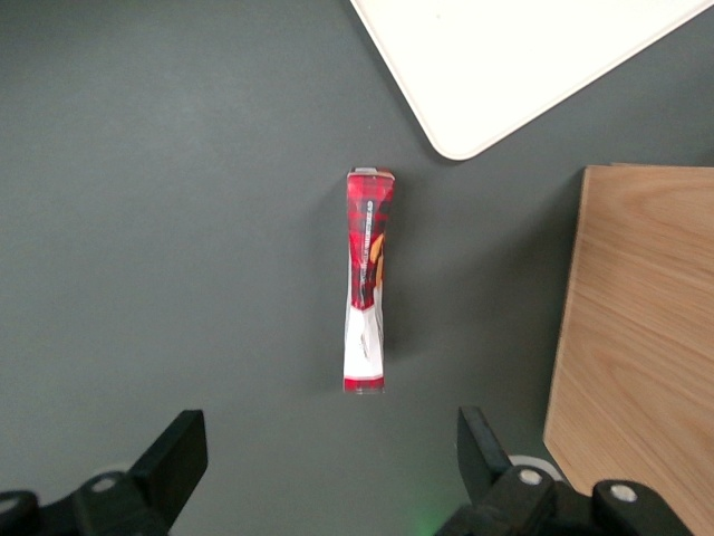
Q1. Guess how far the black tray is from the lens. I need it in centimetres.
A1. not in view

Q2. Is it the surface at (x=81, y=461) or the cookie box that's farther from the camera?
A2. surface at (x=81, y=461)

